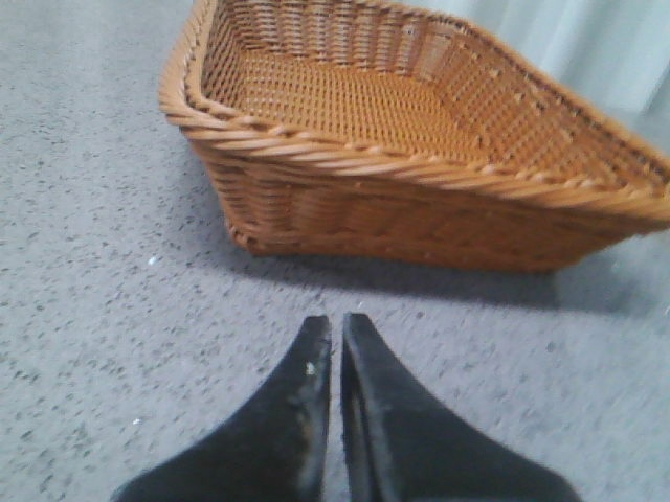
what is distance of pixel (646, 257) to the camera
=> 31.0 cm.
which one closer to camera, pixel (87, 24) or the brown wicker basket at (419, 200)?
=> The brown wicker basket at (419, 200).
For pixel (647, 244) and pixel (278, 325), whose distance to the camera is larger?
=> Pixel (647, 244).
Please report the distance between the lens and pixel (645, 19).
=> 64.1 cm.
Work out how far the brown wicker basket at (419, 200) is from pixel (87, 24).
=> 36.9 cm.
